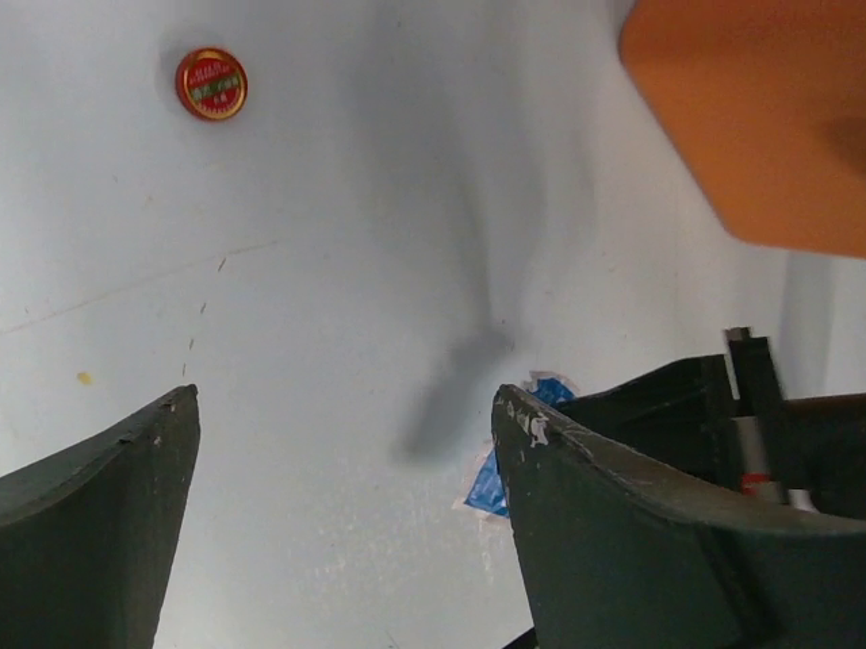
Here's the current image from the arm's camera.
Operator: Please report the distance between the fingertips and the small round red tin at (x=210, y=81). Reply in plain English.
Robot: 13.4 centimetres, roughly.
